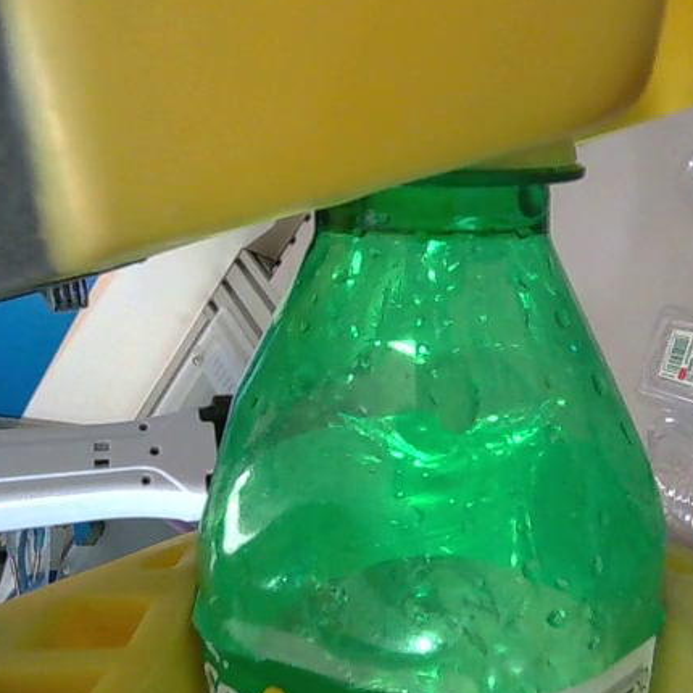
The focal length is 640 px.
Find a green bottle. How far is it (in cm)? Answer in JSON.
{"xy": [429, 439], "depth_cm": 6.2}
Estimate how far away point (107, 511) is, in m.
0.376
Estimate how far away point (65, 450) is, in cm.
36.6
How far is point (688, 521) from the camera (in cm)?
31.2
